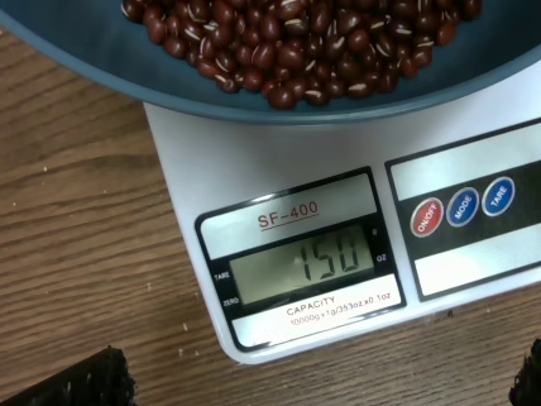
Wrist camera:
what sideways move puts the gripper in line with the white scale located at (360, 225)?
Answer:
right: 0.4 in
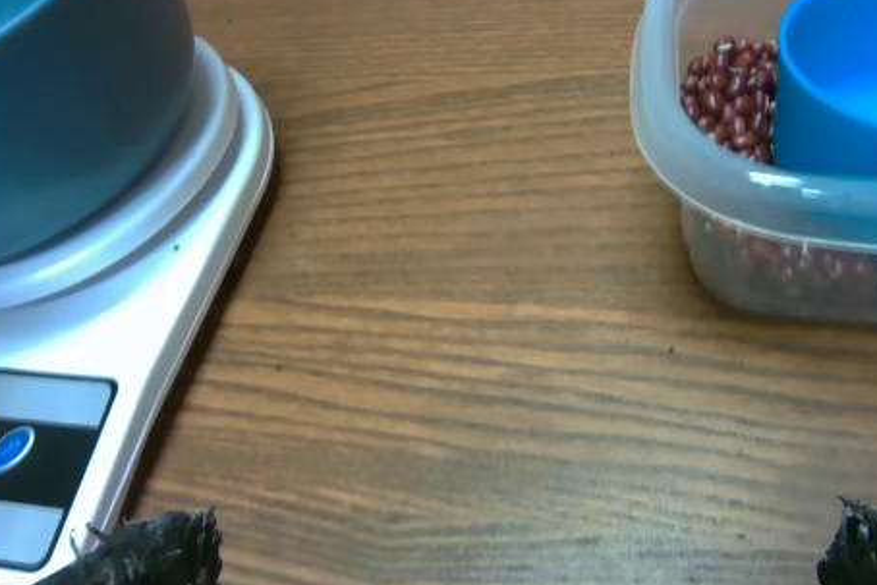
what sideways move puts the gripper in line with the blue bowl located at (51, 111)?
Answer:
left: 5.0 in
